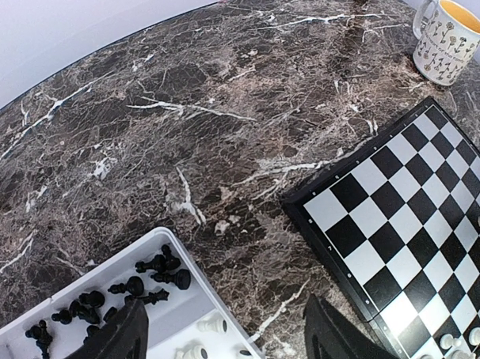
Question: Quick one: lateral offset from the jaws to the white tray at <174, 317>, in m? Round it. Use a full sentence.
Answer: The off-center distance of the white tray at <174, 317> from the gripper centerline is 0.04m left.

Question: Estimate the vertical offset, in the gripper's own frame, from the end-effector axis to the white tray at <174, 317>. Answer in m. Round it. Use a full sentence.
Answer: The up/down move of the end effector in its own frame that lines it up with the white tray at <174, 317> is 0.13m down.

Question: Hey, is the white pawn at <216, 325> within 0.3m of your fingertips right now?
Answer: Yep.

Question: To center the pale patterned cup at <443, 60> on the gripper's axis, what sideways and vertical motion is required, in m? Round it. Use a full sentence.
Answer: In the gripper frame, pointing the fingers straight at the pale patterned cup at <443, 60> calls for a shift of 0.33m right and 0.12m up.

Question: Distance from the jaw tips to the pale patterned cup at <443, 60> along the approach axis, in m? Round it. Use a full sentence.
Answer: The pale patterned cup at <443, 60> lies ahead of the gripper tips, along the gripper axis, by 0.26m.

